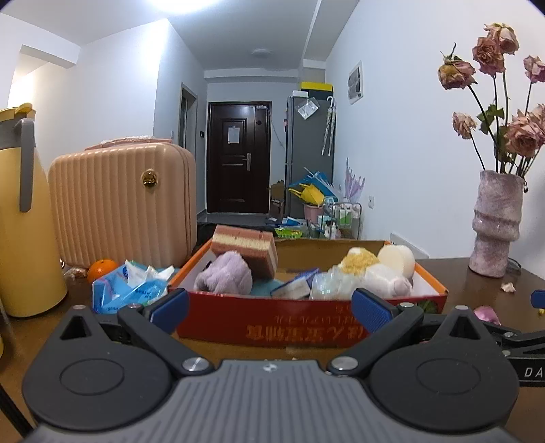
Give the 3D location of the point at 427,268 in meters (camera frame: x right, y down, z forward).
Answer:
(0.353, 0.093, 0.497)

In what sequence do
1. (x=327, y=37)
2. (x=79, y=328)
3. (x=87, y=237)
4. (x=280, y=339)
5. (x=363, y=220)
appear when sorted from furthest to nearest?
(x=327, y=37) → (x=363, y=220) → (x=87, y=237) → (x=280, y=339) → (x=79, y=328)

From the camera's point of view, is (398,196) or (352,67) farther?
(352,67)

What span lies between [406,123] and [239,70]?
3670mm

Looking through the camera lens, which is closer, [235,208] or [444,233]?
[444,233]

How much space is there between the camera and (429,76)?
2.926 ft

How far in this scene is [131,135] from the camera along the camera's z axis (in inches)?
90.45

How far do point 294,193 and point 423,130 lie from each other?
1.811m

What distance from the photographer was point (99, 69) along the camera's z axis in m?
2.072

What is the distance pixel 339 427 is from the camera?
3.7 cm

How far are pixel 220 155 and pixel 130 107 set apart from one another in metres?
2.360

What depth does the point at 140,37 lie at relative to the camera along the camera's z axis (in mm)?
2016

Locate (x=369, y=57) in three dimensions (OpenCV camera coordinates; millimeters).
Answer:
(767, -1342, 1573)

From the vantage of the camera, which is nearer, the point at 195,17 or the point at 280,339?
the point at 280,339

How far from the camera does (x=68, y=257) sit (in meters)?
0.388

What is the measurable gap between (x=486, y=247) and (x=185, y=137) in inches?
155.88

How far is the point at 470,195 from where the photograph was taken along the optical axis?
2.424 feet

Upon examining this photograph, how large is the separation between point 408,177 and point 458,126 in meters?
0.854

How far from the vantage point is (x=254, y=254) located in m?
0.281

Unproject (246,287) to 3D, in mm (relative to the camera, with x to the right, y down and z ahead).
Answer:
(-27, 66, 274)

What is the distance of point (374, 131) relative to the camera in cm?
165.5

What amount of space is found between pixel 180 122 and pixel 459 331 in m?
3.846

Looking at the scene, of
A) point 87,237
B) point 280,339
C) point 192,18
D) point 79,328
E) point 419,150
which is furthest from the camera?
point 192,18
